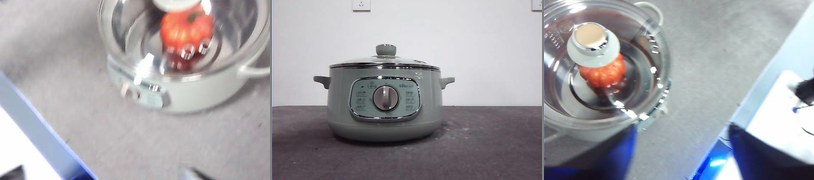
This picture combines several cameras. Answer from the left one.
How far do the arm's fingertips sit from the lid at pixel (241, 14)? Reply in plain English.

The distance separating the lid at pixel (241, 14) from the fingertips is 15.8 inches.

